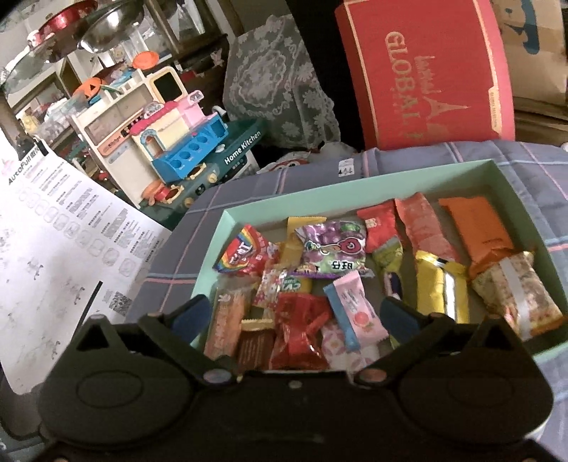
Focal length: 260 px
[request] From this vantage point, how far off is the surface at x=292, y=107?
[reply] Around 86.0 centimeters.
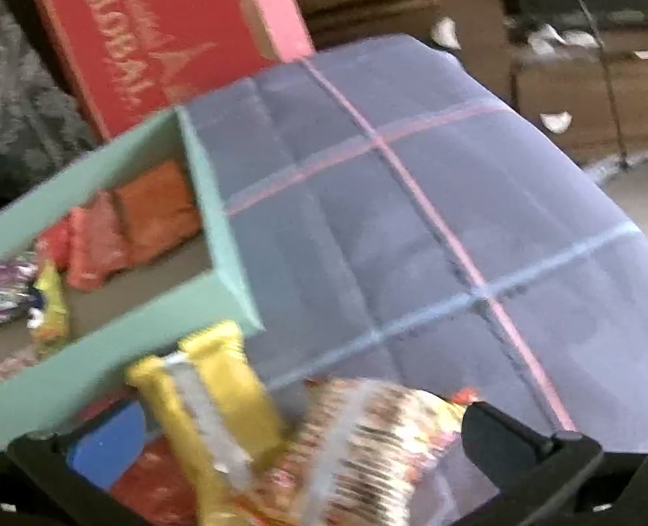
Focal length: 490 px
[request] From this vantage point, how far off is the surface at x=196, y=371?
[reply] Around 24.6 centimeters.
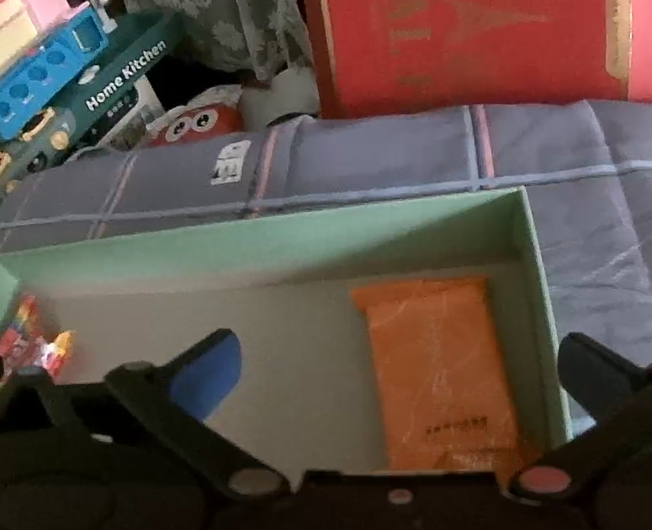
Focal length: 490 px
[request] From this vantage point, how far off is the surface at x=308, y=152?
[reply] Around 36.3 centimeters.
